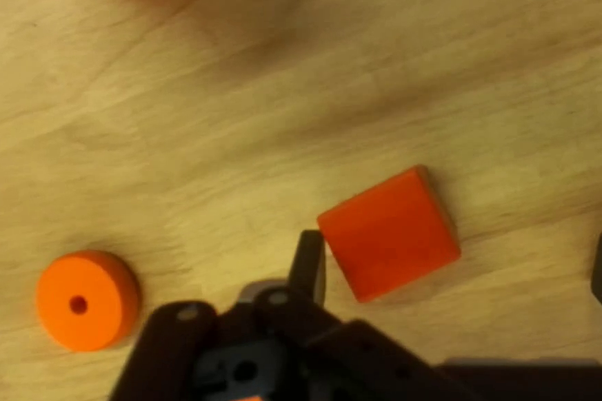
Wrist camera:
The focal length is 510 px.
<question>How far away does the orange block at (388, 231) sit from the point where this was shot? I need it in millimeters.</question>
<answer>around 153 millimeters</answer>
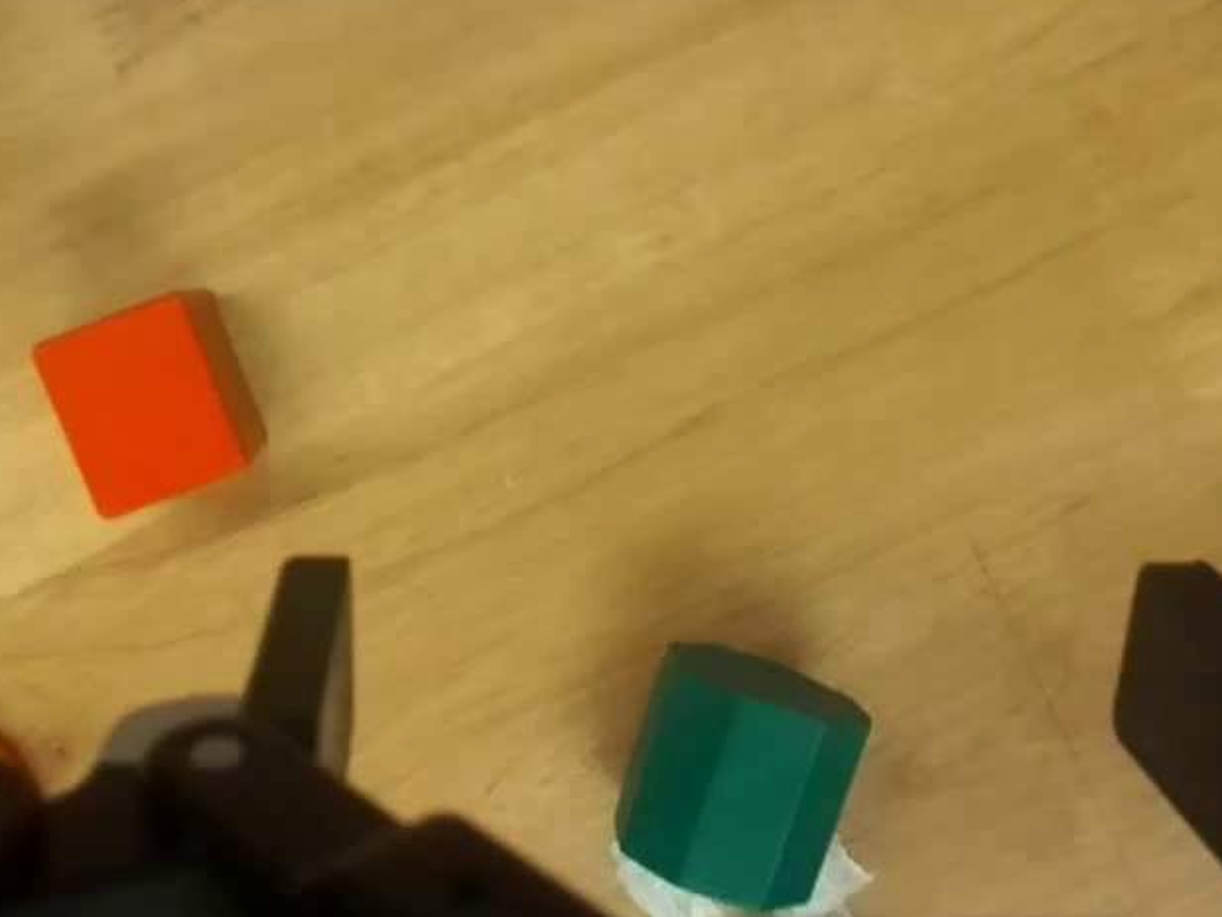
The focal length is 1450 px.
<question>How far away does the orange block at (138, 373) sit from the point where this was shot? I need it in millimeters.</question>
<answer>around 246 millimeters</answer>
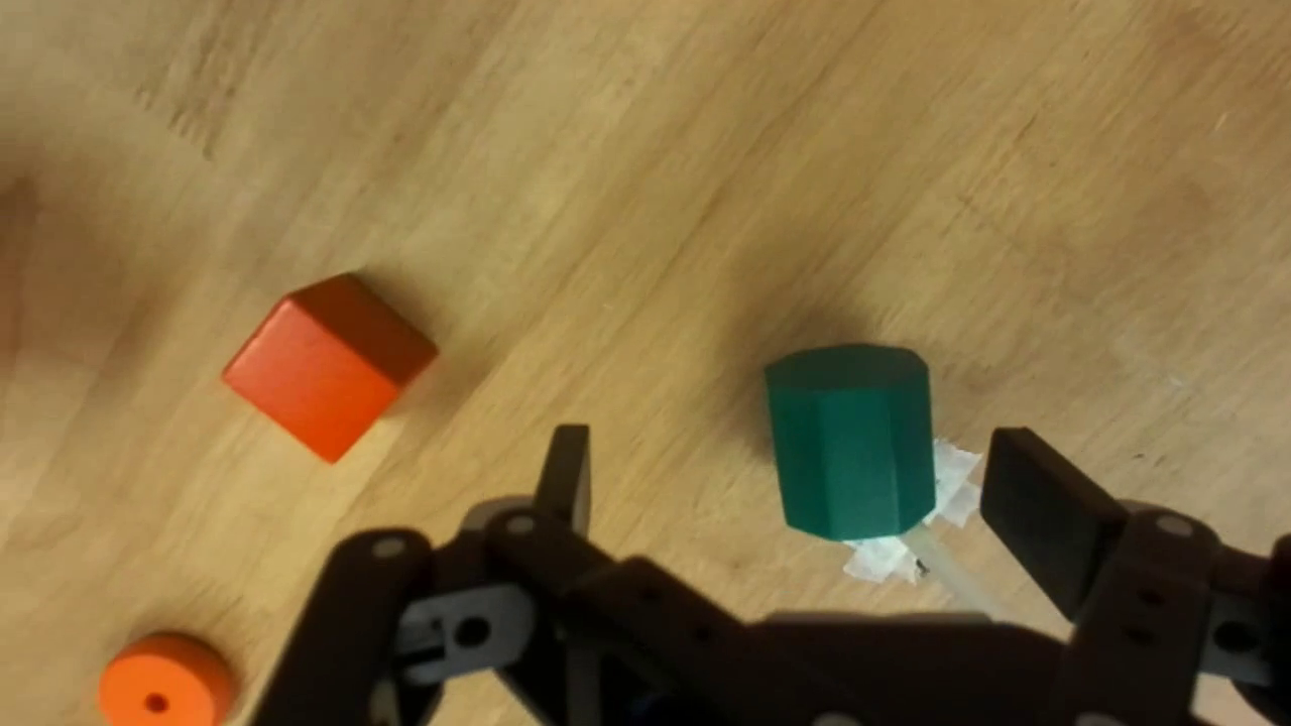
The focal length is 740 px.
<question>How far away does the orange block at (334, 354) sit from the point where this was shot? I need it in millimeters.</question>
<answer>around 168 millimeters</answer>
